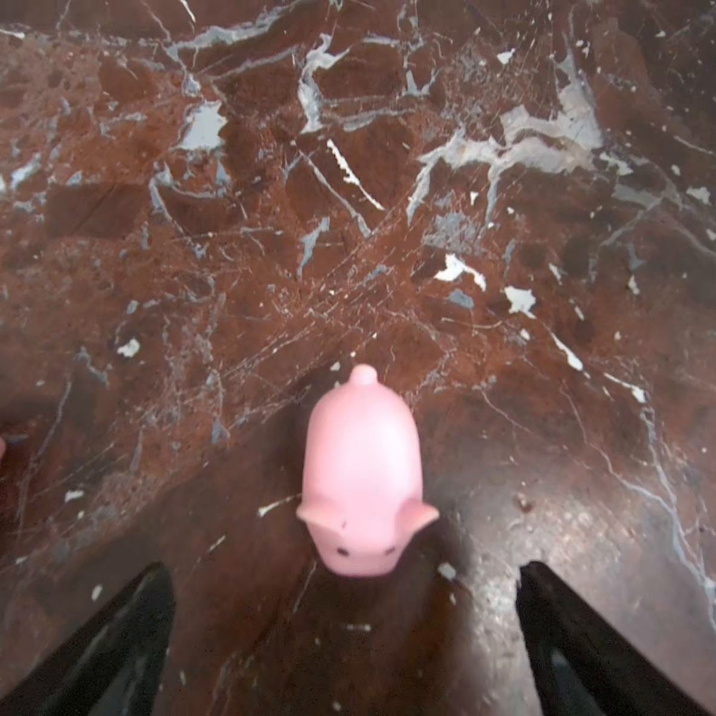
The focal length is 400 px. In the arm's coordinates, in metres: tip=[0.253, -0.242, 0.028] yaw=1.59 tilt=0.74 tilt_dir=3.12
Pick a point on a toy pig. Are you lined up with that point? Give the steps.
Toy pig: pixel (361, 478)
Where the gripper would land if lowered vertically: (342, 582)
Offset right in the picture ≈ 0.004 m
Offset up in the picture ≈ 0.023 m
Picture right, in the arm's axes = (cos(yaw), sin(yaw)) = (cos(1.59), sin(1.59)) = (-0.019, 1.000)
Picture up, in the arm's axes = (-sin(yaw), cos(yaw)) = (-1.000, -0.019)
Move = offset right * picture right + offset up * picture up = 0.004 * (-0.019, 1.000) + 0.023 * (-1.000, -0.019) = (-0.023, 0.004) m
Goal = tip + move = (0.253, -0.242) + (-0.023, 0.004) = (0.230, -0.238) m
Distance to move = sqrt((-0.023)^2 + 0.004^2) = 0.023 m
Lined up (within 0.02 m)? 0.023 >= 0.02, so no
